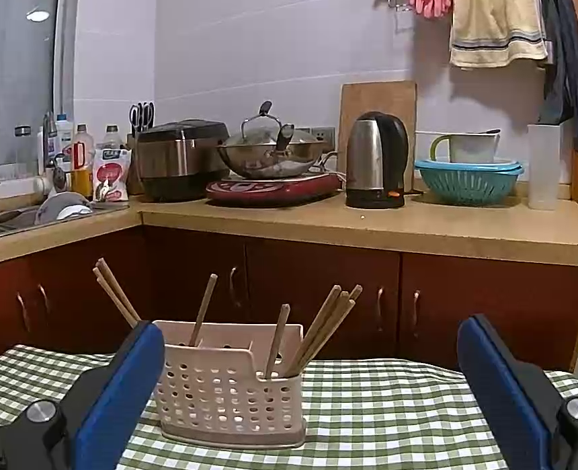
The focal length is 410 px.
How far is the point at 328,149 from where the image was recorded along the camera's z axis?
1.383 metres

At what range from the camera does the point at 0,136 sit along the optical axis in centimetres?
130.3

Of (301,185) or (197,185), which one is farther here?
(197,185)

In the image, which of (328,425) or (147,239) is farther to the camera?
(147,239)

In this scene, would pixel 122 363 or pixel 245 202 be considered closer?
pixel 122 363

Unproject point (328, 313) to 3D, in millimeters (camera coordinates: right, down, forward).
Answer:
(37, 73, 378)

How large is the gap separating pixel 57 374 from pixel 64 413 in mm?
661

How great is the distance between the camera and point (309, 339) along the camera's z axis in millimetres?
399

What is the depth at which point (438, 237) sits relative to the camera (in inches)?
27.58

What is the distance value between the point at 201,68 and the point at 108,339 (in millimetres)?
1139

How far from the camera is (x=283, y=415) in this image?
0.448m

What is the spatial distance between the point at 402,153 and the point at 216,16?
1.102m

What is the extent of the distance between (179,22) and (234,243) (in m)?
1.225

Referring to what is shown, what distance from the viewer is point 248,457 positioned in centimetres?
44.0

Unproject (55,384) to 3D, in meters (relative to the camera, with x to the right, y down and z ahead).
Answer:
(-0.385, 0.249, 0.569)

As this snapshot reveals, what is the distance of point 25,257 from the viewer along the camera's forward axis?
2.624 ft

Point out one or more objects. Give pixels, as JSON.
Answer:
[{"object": "red-brown cabinets", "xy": [321, 292]}]

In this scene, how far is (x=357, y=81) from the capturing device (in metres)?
1.293
